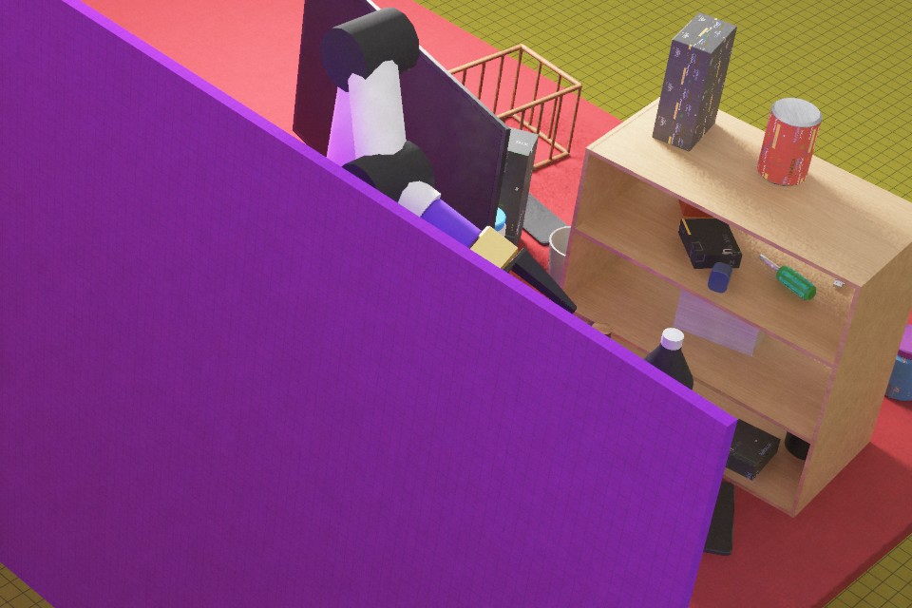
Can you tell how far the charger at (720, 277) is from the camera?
about 3.27 m
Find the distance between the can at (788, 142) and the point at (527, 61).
about 2.35 m
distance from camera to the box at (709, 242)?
about 3.34 m
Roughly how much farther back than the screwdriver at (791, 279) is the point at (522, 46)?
about 0.74 m
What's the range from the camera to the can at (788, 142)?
about 3.22 m
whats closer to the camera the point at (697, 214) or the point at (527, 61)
the point at (697, 214)
